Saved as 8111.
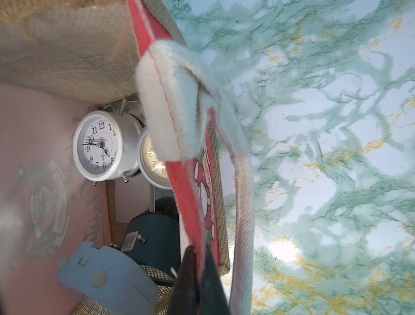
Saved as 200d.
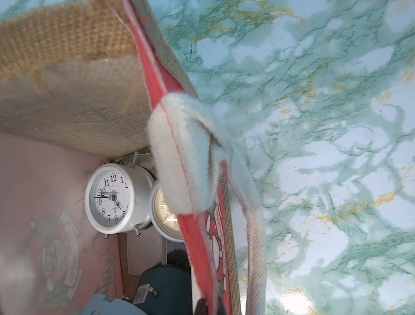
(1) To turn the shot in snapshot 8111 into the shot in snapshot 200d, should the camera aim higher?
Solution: yes
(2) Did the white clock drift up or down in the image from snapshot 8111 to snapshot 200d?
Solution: down
